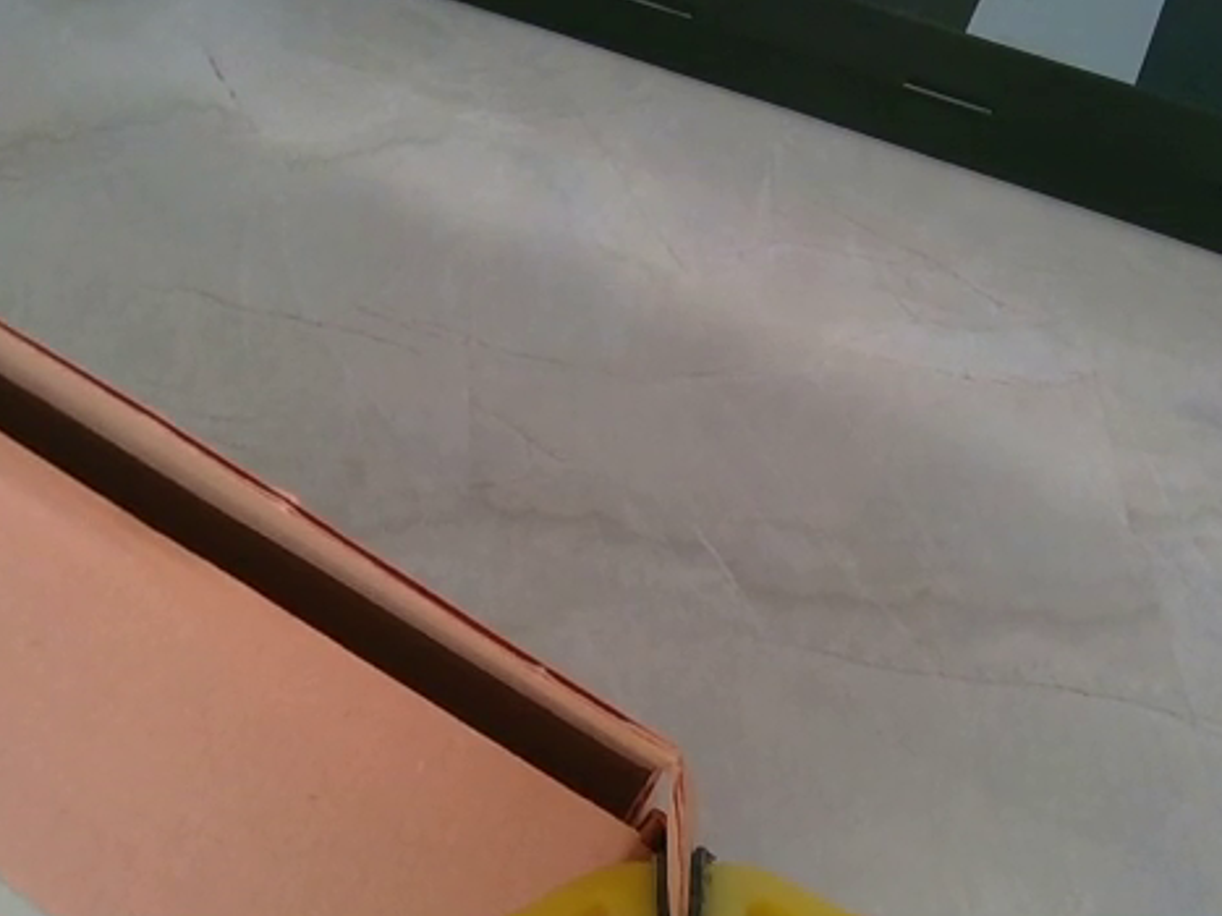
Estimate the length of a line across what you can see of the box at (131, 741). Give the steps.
Actual size ~ 5.0 cm
Edges: (31, 897), (288, 499)
Size in pixels = sqrt((288 - 31)**2 + (897 - 499)**2) = 474 px
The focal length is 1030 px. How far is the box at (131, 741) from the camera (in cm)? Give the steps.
Distance from the camera = focal length * actual size / size in pixels = 1030 * 5.0 / 474 = 10.9 cm
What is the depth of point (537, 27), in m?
0.290
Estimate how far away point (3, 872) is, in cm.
10.9
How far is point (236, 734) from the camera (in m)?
0.110
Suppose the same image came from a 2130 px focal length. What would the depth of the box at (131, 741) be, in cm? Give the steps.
Distance from the camera = focal length * actual size / size in pixels = 2130 * 5.0 / 474 = 22.5 cm
